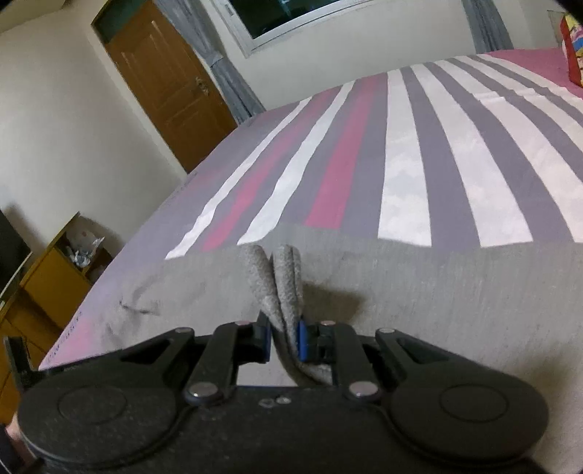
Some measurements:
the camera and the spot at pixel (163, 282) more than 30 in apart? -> no
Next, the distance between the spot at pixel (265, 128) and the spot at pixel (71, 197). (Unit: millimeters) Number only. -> 1733
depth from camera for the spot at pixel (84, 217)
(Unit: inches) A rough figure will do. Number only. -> 66
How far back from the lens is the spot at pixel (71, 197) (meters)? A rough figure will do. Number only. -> 1.58
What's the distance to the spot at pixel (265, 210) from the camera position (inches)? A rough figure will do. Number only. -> 16
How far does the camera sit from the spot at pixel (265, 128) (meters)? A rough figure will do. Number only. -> 0.87
